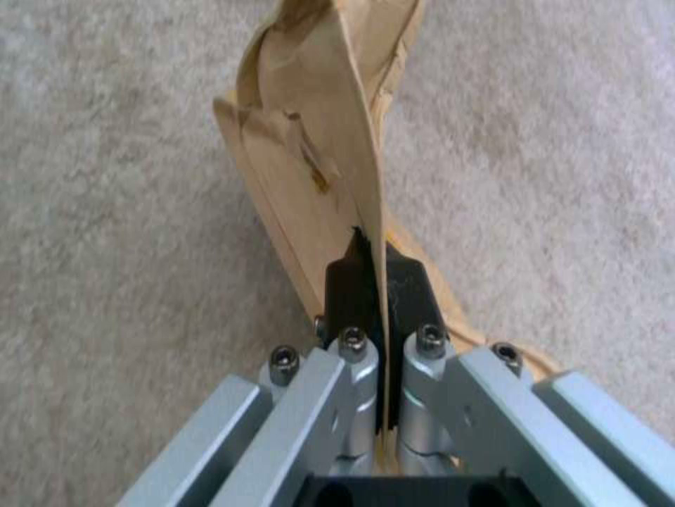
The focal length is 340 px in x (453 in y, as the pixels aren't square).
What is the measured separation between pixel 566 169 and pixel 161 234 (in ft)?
1.06

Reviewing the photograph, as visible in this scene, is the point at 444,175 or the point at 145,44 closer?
the point at 145,44

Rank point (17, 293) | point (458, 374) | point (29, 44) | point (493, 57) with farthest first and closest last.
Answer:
point (493, 57) > point (29, 44) > point (17, 293) > point (458, 374)

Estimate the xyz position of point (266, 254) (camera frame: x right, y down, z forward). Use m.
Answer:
(-0.035, 0.001, 0.171)

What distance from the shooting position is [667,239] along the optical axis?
33.0 cm

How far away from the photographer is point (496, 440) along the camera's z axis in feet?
0.23

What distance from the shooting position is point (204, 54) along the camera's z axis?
192 millimetres

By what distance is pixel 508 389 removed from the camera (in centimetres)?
7.1

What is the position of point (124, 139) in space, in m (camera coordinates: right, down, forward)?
(-0.100, -0.040, 0.160)

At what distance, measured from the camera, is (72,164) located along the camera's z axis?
148 millimetres

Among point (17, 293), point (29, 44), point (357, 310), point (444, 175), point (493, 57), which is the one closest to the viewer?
point (357, 310)

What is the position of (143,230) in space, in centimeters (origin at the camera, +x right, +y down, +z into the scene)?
(-8.6, -0.7, 15.1)

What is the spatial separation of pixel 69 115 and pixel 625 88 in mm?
527

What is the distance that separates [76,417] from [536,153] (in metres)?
0.33

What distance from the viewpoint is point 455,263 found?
0.22 metres

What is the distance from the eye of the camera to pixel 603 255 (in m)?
0.28

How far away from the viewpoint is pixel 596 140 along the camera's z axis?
0.34 metres

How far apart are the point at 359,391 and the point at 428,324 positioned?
0.03 meters

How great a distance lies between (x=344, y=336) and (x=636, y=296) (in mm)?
312

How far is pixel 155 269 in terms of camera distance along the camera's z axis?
0.486 feet

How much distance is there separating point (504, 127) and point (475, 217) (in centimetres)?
8.7

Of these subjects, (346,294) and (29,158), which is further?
(29,158)
